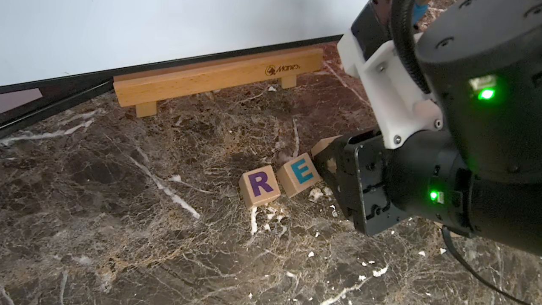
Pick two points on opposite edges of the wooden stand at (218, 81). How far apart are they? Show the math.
Real size ~ 18.8 cm
Opposite edges: (118, 98), (321, 65)
Apparent size = sqrt((321 - 118)**2 + (98 - 65)**2) = 206 px
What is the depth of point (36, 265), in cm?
23.4
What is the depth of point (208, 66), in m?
0.25
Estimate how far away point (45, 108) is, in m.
0.25
